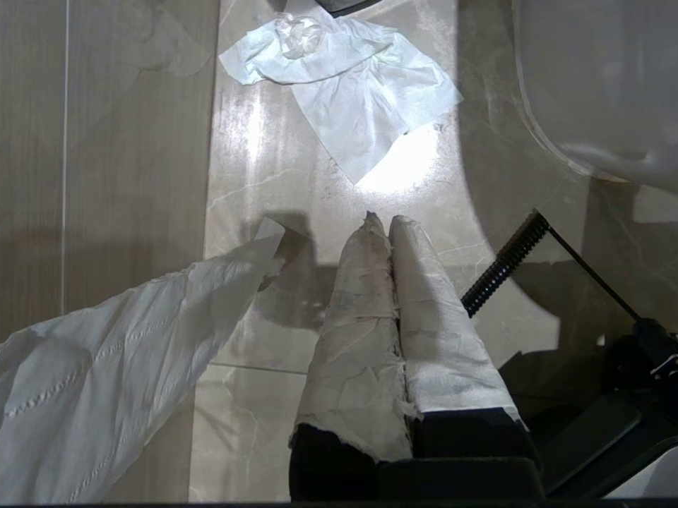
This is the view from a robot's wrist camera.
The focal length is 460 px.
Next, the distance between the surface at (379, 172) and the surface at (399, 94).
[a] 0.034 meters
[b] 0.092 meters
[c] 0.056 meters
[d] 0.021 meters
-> b
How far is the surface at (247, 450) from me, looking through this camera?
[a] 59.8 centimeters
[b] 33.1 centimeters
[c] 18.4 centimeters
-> a
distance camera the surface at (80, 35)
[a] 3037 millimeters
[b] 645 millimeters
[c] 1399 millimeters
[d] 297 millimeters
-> d
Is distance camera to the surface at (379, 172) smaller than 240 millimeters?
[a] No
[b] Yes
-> a
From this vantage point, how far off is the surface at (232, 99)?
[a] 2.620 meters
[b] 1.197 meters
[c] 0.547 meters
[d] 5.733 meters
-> c
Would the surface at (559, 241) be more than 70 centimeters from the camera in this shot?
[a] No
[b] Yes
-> a
